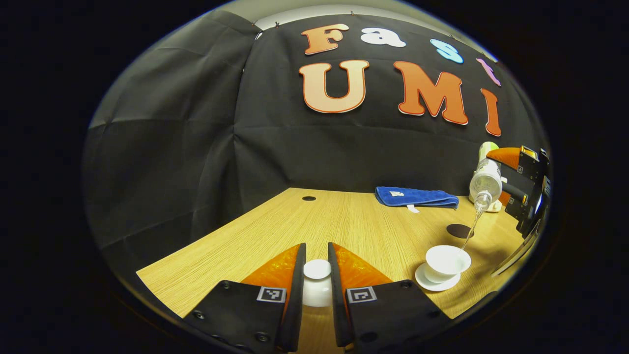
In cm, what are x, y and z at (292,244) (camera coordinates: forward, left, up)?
(29.6, 4.6, -14.8)

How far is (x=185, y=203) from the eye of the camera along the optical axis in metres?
0.410

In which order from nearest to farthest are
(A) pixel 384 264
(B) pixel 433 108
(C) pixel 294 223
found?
1. (A) pixel 384 264
2. (C) pixel 294 223
3. (B) pixel 433 108

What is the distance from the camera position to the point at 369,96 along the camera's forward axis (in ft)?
1.808

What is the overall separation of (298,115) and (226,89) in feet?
1.228

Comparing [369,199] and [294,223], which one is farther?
[369,199]

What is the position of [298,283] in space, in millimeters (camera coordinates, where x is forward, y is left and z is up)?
(77, 10, -72)

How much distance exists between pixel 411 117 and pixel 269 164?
0.684 m

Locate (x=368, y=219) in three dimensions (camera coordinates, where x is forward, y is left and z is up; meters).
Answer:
(0.436, -0.158, -0.131)

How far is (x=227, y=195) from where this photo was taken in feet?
2.069

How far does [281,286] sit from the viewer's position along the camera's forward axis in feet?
0.241

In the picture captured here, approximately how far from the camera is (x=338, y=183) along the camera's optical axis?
719 millimetres

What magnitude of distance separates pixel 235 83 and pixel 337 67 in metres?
0.485

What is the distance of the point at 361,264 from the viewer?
100 mm

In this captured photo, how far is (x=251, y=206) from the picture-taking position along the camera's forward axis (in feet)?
2.493

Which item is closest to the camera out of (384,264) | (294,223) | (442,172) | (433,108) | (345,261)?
(345,261)

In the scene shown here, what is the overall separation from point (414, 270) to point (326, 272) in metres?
0.221

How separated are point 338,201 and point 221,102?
0.683 meters

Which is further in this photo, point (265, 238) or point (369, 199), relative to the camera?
point (369, 199)

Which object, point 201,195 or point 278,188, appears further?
point 278,188

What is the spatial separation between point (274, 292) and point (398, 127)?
697mm

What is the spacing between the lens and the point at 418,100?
0.476 meters

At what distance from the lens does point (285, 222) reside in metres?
0.399
